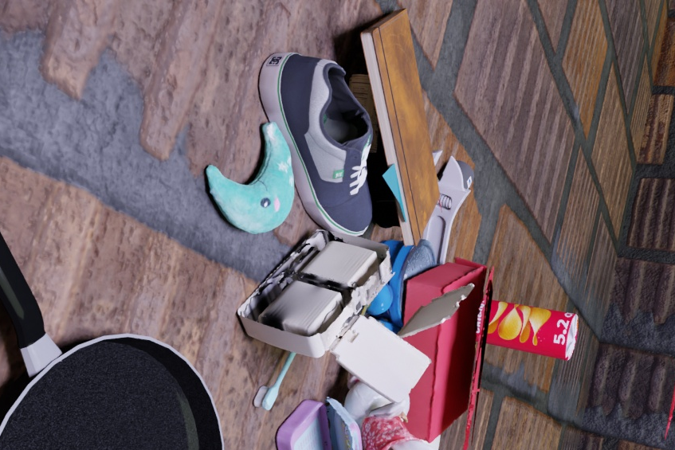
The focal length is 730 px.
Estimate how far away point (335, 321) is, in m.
0.668
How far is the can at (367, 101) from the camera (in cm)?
79.9
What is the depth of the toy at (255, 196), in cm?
66.0
